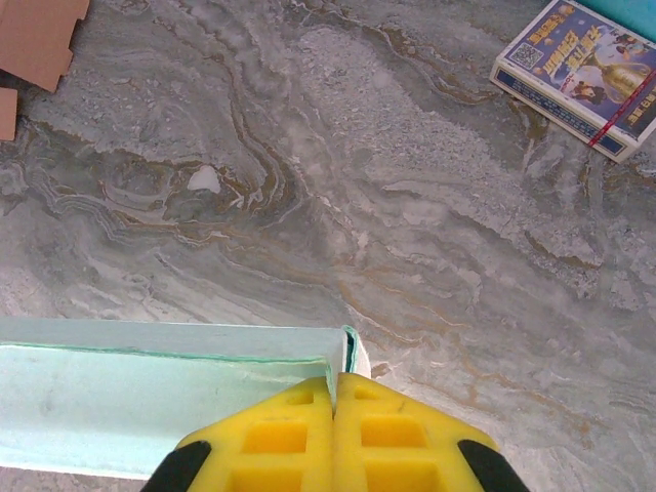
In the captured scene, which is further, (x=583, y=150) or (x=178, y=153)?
(x=178, y=153)

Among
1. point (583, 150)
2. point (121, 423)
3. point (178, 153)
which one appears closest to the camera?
point (121, 423)

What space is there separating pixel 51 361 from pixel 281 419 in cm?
7.3

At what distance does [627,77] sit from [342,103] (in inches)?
6.15

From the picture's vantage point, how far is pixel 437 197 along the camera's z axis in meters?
0.226

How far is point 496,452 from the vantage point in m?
0.060

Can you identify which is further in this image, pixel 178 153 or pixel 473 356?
pixel 178 153

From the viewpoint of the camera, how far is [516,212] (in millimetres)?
219

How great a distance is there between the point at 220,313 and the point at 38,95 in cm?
21.3

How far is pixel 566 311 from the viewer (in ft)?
0.662

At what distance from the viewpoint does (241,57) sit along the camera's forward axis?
26.9cm

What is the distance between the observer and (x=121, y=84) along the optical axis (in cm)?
27.5

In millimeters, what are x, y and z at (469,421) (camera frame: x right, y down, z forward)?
(68, 85, 193)

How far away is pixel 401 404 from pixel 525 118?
0.215 meters

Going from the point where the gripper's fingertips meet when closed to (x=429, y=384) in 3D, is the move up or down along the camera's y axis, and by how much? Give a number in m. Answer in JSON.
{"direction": "down", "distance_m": 0.034}

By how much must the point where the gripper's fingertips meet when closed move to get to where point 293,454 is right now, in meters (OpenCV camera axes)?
(-0.007, -0.004, -0.033)

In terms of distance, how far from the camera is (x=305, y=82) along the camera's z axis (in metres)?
0.258

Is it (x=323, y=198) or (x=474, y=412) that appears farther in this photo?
(x=323, y=198)

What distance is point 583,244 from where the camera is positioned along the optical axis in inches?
8.25

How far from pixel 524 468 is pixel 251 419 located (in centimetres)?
17.1

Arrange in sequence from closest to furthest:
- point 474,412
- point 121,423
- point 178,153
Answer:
point 121,423
point 474,412
point 178,153

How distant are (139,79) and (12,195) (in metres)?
0.113

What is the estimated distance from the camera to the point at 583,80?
0.705 feet

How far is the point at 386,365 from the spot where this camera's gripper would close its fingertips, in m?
0.118

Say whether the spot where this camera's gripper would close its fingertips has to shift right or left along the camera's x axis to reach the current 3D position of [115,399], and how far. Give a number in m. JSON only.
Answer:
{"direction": "left", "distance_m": 0.057}

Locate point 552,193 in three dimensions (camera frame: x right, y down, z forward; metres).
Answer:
(0.123, -0.029, 0.219)

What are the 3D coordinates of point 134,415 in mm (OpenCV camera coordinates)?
(-51, 44, 103)
